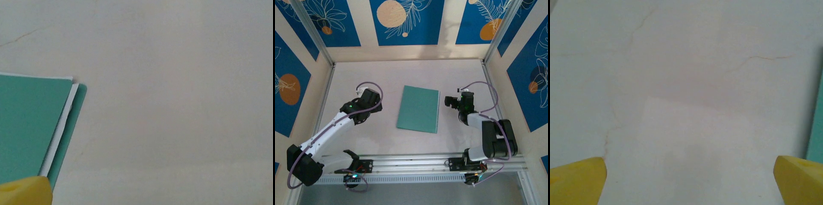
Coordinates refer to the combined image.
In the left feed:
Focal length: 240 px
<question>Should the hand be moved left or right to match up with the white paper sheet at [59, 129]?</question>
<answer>Left.</answer>
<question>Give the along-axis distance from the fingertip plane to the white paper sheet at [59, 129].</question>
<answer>3.2 in.</answer>
